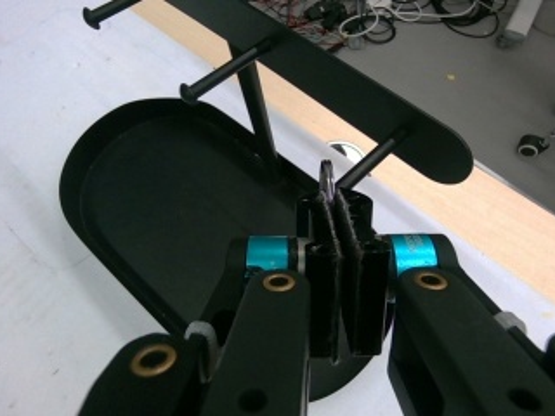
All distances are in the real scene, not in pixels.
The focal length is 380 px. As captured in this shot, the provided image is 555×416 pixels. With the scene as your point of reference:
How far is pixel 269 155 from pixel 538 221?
23.9 cm

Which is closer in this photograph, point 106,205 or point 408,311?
point 408,311

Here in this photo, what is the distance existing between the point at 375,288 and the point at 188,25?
1.412ft

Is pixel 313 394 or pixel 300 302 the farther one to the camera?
pixel 313 394

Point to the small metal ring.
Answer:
(326, 177)

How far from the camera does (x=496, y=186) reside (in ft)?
1.09

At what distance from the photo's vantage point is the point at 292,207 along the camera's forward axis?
0.32m

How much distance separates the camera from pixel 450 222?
1.040ft

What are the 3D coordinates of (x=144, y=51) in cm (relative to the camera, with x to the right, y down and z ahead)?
(-14.3, -17.0, 41.2)

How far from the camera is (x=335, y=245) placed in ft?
0.28

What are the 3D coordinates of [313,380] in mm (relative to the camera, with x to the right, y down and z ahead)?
(25, 119, 258)

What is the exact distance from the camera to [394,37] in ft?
4.39

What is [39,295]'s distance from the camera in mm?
301

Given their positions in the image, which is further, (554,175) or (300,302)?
(554,175)

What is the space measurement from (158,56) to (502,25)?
1.40 m

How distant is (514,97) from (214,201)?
4.106ft

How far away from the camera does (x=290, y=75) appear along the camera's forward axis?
15.3 centimetres

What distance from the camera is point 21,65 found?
16.36 inches
